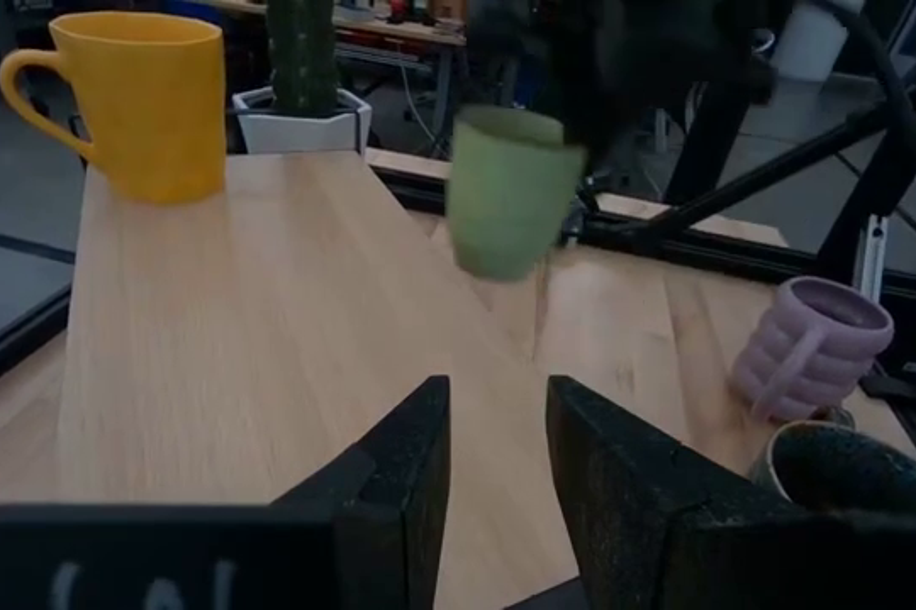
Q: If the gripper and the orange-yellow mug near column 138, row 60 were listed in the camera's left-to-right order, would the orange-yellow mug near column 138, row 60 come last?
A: no
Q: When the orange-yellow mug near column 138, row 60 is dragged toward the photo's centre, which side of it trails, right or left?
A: left
